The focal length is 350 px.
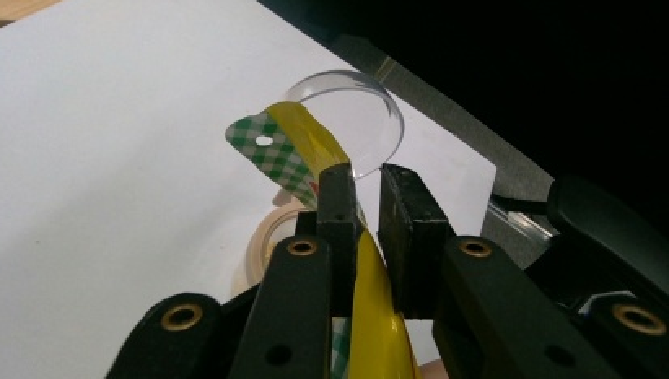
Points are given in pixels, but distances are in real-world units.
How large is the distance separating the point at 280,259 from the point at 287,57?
39.7 cm

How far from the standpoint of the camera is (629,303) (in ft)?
0.211

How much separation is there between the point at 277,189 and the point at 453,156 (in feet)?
0.779

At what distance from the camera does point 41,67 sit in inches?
12.17

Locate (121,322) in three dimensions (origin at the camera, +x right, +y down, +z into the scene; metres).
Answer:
(-0.151, 0.094, 0.247)

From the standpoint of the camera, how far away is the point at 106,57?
1.106ft

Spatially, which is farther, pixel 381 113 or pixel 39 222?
pixel 39 222

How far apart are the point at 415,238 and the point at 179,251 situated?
25.1cm

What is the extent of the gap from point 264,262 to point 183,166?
15.4cm

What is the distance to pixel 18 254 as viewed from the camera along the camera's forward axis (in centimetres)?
24.2

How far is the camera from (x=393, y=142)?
217 mm

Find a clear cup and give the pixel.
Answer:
[352, 116]

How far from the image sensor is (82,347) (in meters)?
0.233

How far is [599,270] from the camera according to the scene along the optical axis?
1.339ft

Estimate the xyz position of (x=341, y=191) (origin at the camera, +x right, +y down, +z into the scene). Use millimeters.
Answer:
(2, 0, 95)

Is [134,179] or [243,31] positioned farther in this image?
[243,31]

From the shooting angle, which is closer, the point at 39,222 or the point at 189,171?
the point at 39,222

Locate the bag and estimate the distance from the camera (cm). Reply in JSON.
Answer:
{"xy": [311, 143], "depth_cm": 15.4}

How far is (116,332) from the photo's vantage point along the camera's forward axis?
24.3 centimetres
